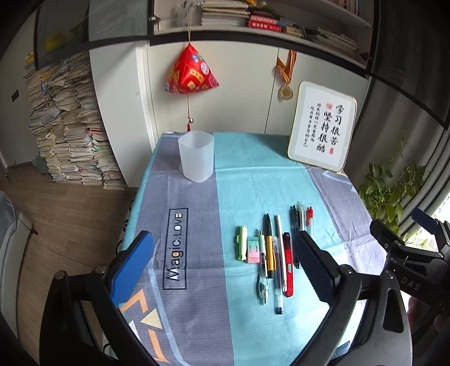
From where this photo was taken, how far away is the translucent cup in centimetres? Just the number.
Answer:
36.9
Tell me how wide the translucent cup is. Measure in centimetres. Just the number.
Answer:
7.2
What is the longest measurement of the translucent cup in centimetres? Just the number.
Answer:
11.7
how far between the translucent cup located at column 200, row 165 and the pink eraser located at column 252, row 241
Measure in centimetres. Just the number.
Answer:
19.0
